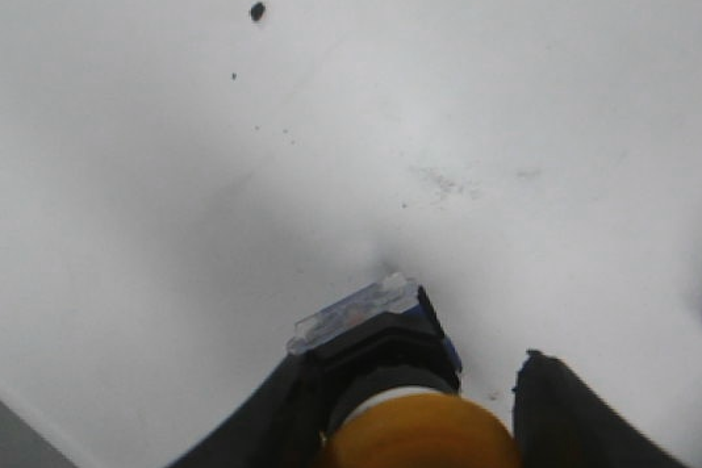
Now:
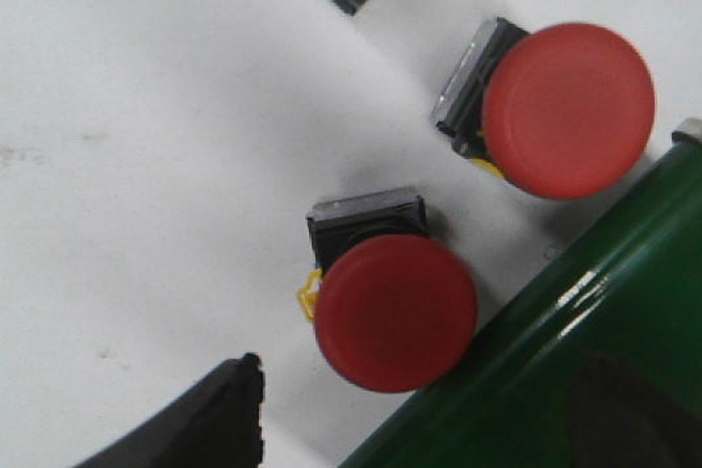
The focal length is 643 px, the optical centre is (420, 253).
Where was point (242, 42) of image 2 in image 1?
[673, 89]
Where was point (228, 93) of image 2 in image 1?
[653, 137]
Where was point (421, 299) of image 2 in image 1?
out of view
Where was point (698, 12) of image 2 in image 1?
out of view
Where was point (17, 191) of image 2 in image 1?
[449, 224]
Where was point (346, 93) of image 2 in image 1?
out of view
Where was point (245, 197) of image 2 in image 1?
[653, 239]
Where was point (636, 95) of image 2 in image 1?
out of view
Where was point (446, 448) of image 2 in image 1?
out of view
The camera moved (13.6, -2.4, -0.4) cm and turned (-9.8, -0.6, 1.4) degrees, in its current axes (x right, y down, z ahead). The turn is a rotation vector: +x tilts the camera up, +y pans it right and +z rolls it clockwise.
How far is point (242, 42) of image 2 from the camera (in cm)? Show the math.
In image 1: (673, 89)
Lens distortion: small
With the camera's turn undone = (673, 89) rotated by (9.8, 0.6, -1.4) degrees = (691, -43)
Disparity in x = 691 − 242 = 449 px
Pixels from centre = 691 − 420 = 271 px
Depth = (focal length × move right − pixels from centre × move ahead) / disparity = (643 × 13.6 − 271 × (-0.4)) / 449 = (8744.8 − (-108.4)) / 449 = 8853.2 / 449 = 19.7 cm
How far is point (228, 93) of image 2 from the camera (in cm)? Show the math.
In image 1: (653, 137)
Lens distortion: small
With the camera's turn undone = (653, 137) rotated by (9.8, 0.6, -1.4) degrees = (668, 12)
Disparity in x = 668 − 228 = 440 px
Pixels from centre = 668 − 420 = 248 px
Depth = (focal length × move right − pixels from centre × move ahead) / disparity = (643 × 13.6 − 248 × (-0.4)) / 440 = (8744.8 − (-99.2)) / 440 = 8844 / 440 = 20.1 cm
